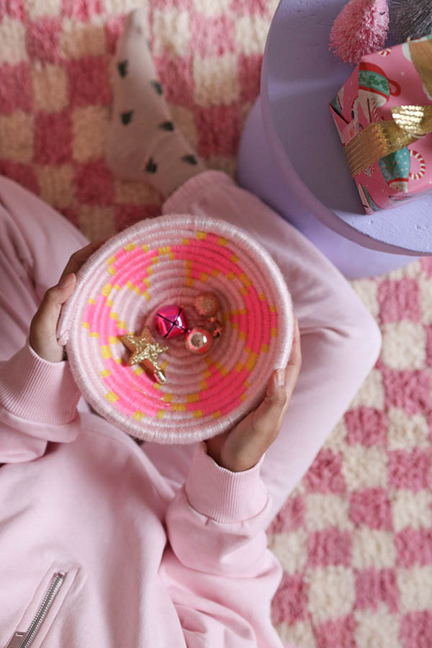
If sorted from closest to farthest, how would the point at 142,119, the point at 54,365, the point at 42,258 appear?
the point at 54,365 < the point at 42,258 < the point at 142,119

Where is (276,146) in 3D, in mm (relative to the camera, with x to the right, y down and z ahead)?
(69, -205, 613)

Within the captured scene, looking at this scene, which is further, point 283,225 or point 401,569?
point 401,569

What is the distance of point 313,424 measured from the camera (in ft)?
2.45

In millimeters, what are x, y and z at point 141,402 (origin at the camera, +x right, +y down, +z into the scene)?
(-79, 84, 564)

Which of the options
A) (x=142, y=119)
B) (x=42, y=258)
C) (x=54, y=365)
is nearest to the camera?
(x=54, y=365)

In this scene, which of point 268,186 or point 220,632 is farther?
point 268,186

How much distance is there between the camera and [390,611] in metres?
0.89

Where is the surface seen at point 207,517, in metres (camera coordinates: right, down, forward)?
(-0.01, 0.22, 0.60)

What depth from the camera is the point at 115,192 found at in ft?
3.04

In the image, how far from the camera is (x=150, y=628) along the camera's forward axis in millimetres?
556

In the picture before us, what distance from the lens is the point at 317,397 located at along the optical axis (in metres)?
0.74

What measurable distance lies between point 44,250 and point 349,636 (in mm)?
781

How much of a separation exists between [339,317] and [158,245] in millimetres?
303

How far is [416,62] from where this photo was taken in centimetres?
49

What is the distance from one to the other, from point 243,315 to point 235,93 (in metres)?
0.52

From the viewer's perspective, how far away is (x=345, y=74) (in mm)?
599

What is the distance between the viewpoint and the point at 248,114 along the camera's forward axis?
36.6 inches

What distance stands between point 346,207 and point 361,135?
0.27 ft

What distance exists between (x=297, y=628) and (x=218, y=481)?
0.47m

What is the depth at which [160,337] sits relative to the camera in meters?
0.62

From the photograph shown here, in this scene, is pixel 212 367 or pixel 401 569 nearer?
pixel 212 367

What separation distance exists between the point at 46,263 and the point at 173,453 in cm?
32
